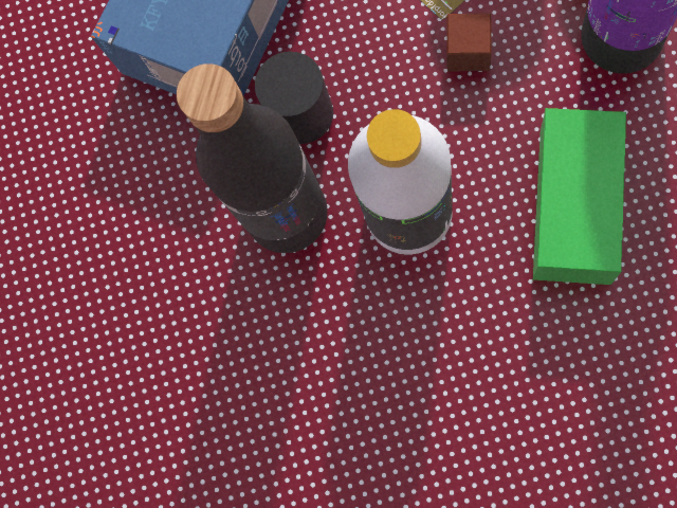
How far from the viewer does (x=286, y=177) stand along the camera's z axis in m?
0.575

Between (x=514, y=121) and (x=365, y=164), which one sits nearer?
(x=365, y=164)

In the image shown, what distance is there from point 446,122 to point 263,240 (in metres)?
0.160

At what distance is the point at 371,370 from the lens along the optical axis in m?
0.684

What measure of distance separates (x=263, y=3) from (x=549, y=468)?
37.8cm

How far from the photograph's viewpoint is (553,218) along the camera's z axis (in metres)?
0.646

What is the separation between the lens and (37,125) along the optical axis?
2.477ft

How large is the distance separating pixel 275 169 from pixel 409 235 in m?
0.120

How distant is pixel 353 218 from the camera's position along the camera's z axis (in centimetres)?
71.0

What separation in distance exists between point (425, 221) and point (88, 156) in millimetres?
275

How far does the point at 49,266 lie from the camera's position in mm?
729

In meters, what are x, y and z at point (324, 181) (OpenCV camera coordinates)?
(-0.010, -0.052, 0.718)

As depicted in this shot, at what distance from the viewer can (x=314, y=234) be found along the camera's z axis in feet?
2.289

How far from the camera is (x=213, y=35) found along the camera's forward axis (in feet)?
2.235

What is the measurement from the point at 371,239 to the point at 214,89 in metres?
0.239

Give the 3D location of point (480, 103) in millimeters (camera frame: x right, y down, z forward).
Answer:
(104, -110, 717)

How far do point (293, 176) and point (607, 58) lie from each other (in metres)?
0.259

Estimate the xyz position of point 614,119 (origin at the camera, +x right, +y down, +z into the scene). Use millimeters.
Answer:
(184, -90, 656)

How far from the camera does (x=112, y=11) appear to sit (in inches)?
27.34
